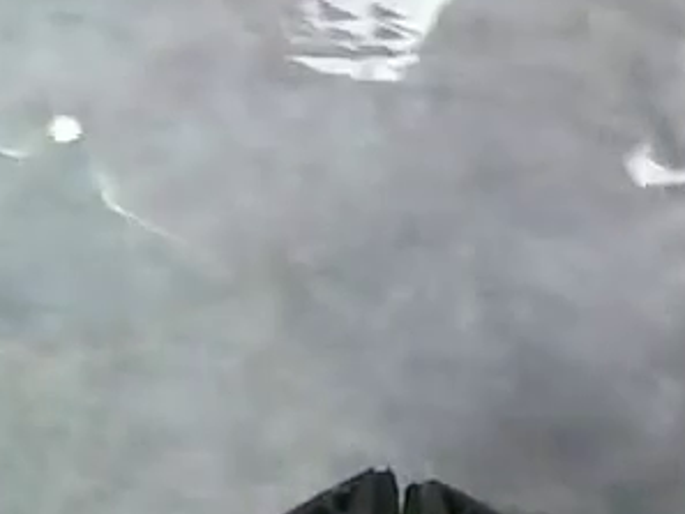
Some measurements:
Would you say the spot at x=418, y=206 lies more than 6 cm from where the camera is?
Yes
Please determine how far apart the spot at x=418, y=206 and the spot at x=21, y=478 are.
It comes to 6.8 cm.
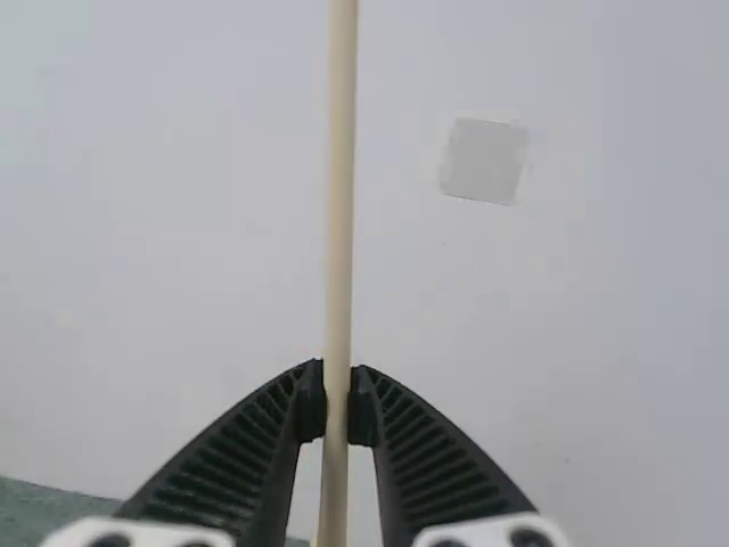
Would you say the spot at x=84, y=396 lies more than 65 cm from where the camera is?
No
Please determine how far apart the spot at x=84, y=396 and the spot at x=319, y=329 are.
It comes to 25.4 cm.
